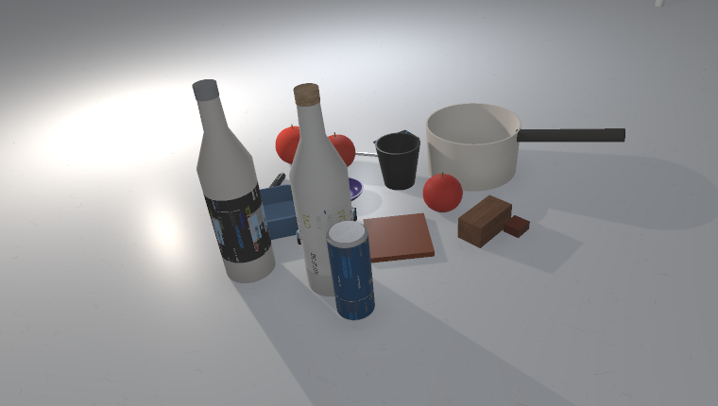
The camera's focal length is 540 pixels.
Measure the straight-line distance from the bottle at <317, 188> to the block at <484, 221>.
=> 29.1cm
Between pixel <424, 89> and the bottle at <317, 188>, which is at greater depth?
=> pixel <424, 89>
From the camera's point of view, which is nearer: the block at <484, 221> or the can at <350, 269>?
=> the can
